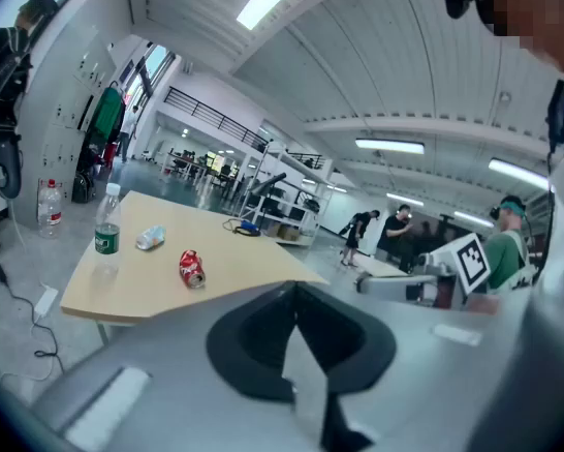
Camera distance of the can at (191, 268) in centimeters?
41 centimetres
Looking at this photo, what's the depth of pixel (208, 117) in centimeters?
446 centimetres
